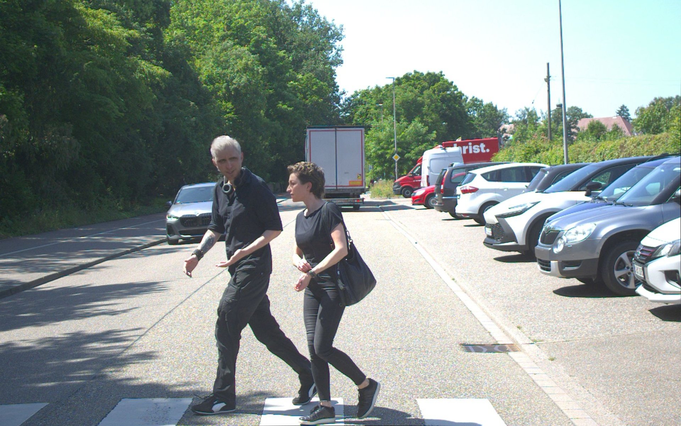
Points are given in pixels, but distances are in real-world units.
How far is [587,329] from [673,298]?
2.91 feet

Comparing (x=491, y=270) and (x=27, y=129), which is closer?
(x=491, y=270)

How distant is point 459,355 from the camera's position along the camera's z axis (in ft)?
35.2

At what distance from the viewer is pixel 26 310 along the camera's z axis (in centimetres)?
1590

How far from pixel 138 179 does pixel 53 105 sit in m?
16.8

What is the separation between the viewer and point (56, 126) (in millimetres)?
42837

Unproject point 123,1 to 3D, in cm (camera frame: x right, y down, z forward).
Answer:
(-1011, -972, 5732)

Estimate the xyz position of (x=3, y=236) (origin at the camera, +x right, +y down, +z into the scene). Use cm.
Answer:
(-918, 75, 3333)

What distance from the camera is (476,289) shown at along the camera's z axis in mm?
16555

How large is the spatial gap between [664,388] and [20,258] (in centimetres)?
1878

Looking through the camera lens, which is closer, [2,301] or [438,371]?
[438,371]

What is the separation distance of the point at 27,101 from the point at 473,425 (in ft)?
100

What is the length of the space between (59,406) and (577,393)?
367 cm

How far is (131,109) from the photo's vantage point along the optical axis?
53.1 meters

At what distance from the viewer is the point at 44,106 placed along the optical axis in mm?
39151

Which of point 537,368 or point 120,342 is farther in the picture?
point 120,342

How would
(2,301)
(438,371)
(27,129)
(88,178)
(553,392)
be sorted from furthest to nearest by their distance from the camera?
(88,178) → (27,129) → (2,301) → (438,371) → (553,392)

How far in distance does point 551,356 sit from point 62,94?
1226 inches

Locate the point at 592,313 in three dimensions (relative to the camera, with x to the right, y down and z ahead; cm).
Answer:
(274, 112, 1309)

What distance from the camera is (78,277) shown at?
21485 mm

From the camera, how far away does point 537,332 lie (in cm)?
1196

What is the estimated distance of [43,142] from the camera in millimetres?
41094

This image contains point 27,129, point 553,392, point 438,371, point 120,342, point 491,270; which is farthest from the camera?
point 27,129
